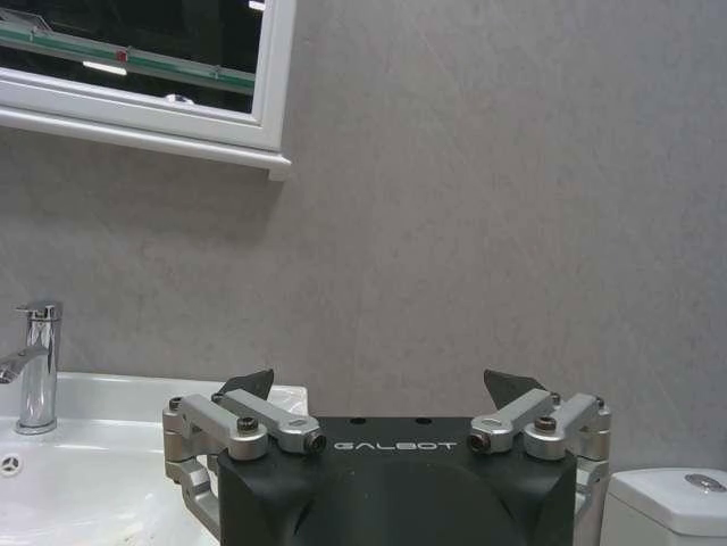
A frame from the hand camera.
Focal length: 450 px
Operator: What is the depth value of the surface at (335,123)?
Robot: About 32.3 inches
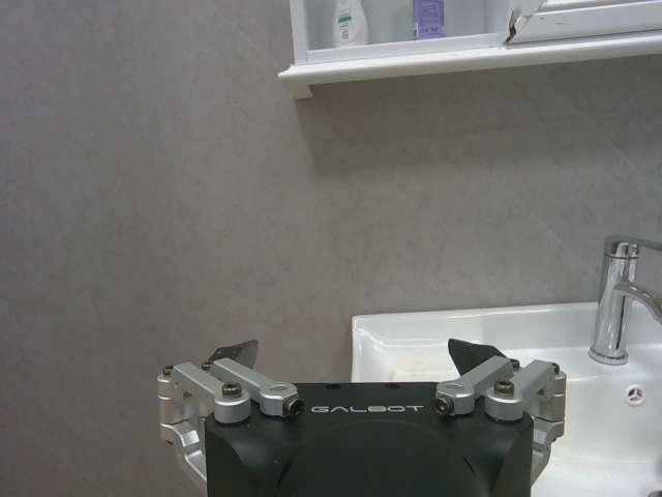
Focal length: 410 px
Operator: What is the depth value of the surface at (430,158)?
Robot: About 25.7 inches
